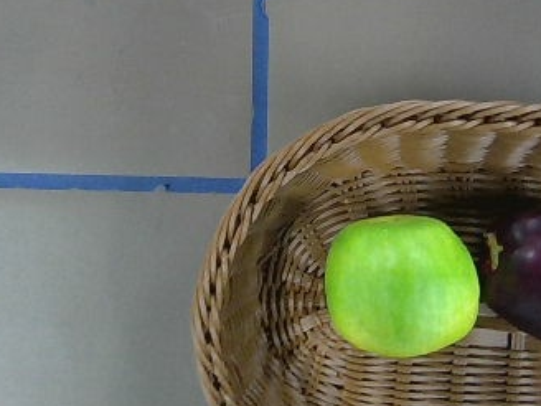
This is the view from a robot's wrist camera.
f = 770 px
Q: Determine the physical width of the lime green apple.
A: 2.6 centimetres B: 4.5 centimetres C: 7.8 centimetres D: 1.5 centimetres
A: C
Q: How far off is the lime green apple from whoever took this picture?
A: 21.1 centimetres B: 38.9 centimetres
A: B
